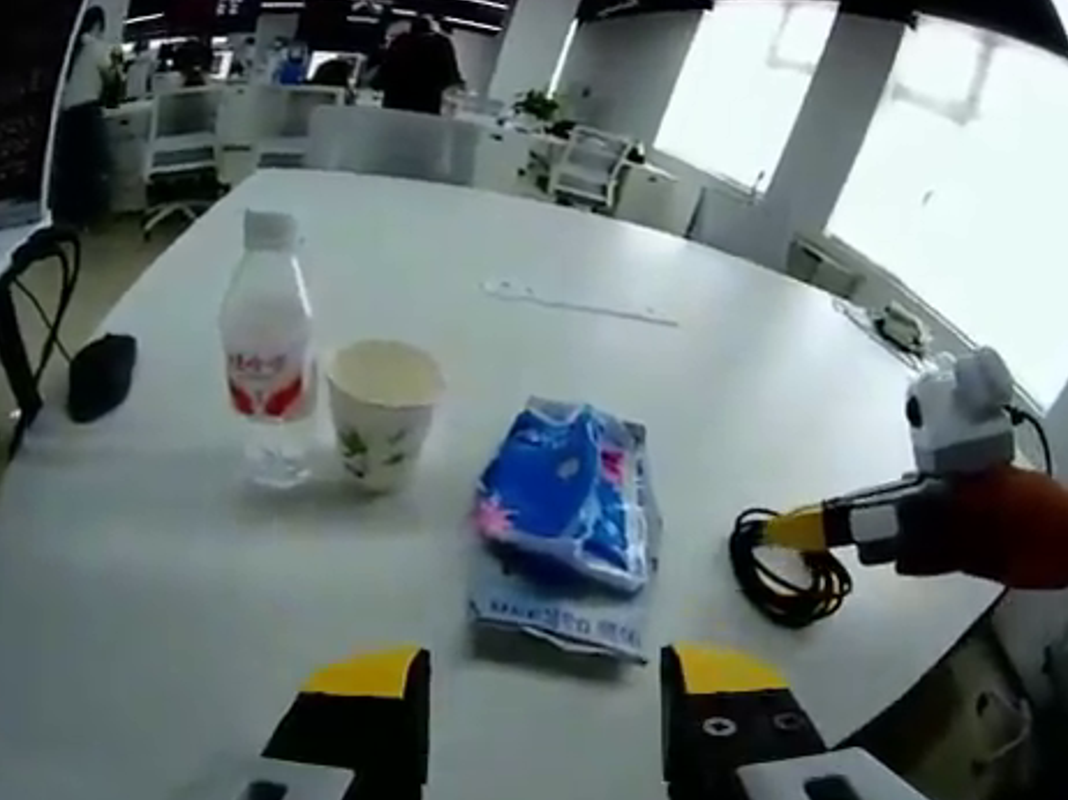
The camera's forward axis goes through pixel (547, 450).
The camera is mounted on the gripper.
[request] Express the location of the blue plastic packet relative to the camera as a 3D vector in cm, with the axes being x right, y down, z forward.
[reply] (1.0, 3.8, 31.0)
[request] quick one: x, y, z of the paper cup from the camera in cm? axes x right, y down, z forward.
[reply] (-9.7, -3.2, 28.3)
